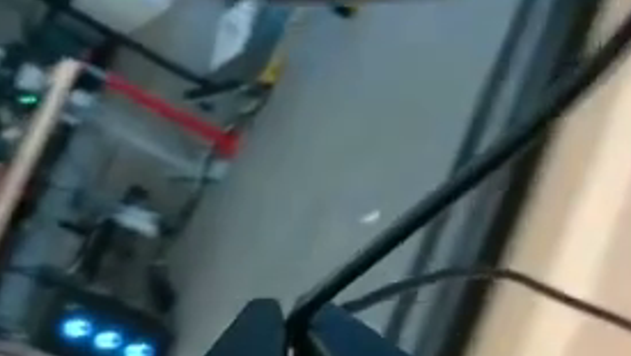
From the camera, the spot at [37, 324] is more distant than the spot at [400, 120] by 0.33 metres.
The spot at [1, 88] appears at a camera distance of 3.00 metres.
Relative to the camera, the spot at [21, 253] sits at a depth of 3.02 metres.
The camera's distance to the spot at [434, 315] comes out to 0.38 metres.
The camera sees the spot at [168, 189] at a depth of 3.38 metres.
Measured from the camera, the spot at [597, 127] is 0.38 metres away.
